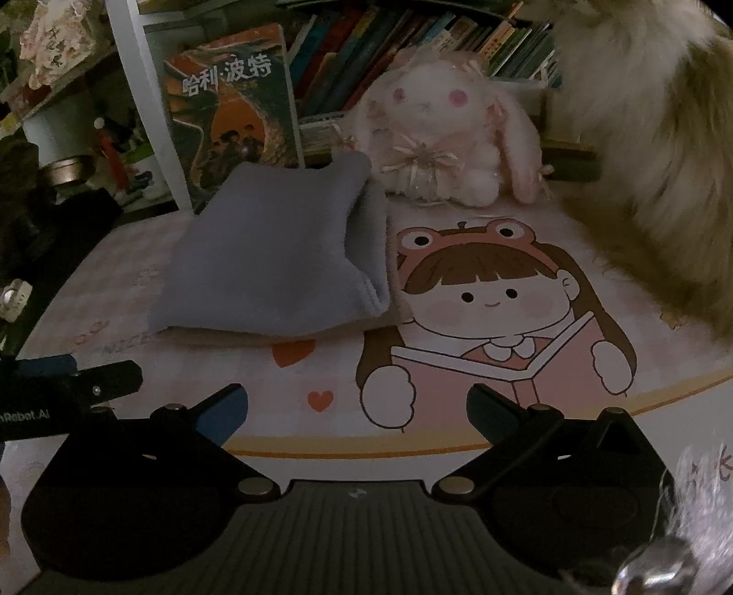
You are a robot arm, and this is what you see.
How much distance separates the camera from the spot at pixel <165, 300>? Tell me briefly.
8.8 inches.
Estimate how far from the lens the spot at pixel <614, 313> is. Tell me briefly.
I'd estimate 8.3 inches.
What's farther from the viewpoint: the spot at pixel <629, 182> or the spot at pixel <142, 316>? Tell me briefly.
The spot at pixel <142, 316>, I'd say.
